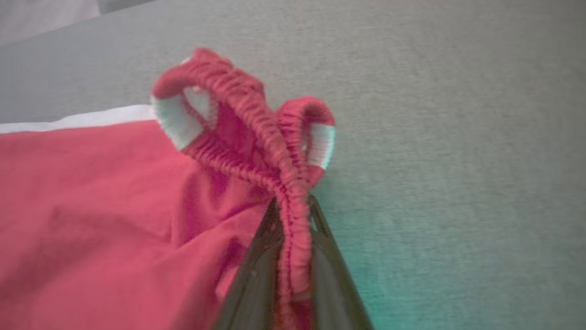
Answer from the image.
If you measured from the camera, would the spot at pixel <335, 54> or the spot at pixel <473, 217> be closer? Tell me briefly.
That's the spot at pixel <473, 217>.
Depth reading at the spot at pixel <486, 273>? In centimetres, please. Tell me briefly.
10.6 cm or so.
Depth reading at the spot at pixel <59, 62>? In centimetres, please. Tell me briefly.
It's about 21.0 cm away.
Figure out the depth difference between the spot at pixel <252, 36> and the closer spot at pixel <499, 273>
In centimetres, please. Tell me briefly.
The spot at pixel <252, 36> sits 8.4 cm further back.
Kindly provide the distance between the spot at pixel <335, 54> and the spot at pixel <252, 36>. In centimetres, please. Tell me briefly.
Looks like 6.9 cm.
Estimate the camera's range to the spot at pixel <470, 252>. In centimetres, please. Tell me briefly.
Looks like 11.0 cm.
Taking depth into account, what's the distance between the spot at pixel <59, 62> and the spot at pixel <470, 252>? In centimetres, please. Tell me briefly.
That's roughly 34.9 cm.
